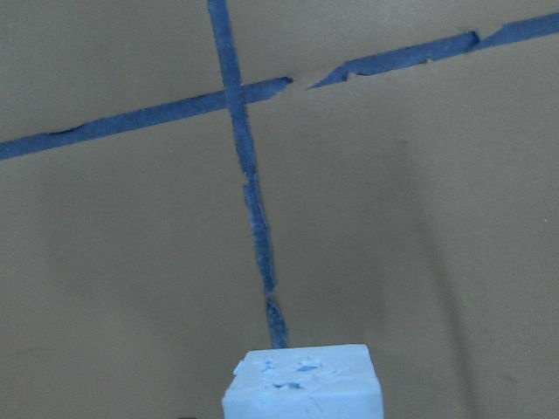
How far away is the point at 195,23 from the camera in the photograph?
22.1 cm

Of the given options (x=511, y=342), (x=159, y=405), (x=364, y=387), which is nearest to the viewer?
(x=364, y=387)

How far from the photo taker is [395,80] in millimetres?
208

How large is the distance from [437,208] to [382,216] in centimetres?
2.7

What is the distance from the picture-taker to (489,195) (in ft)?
0.660

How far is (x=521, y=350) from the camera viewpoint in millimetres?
198

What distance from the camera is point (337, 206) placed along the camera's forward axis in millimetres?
210

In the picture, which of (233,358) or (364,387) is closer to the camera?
(364,387)

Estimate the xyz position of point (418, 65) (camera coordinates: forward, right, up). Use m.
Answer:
(0.206, 0.071, 0.073)

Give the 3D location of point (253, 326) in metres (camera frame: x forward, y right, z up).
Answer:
(0.214, -0.014, -0.063)

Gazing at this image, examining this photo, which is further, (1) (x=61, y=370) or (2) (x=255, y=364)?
(1) (x=61, y=370)

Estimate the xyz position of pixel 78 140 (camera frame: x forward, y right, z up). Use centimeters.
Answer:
(22.8, -11.5, 3.9)

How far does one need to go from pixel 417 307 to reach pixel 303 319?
5.8 centimetres

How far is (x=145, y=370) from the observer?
0.221 m

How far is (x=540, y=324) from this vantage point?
0.647 feet

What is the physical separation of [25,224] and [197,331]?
11.7cm

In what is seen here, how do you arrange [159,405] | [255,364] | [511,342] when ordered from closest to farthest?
[255,364] → [511,342] → [159,405]

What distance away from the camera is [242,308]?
215mm

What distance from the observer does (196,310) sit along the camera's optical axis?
21.8cm

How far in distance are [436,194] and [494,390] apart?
0.332 ft

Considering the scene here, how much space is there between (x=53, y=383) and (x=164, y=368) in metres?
0.067

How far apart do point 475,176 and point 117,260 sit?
0.639 ft

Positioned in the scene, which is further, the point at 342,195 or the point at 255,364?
the point at 342,195
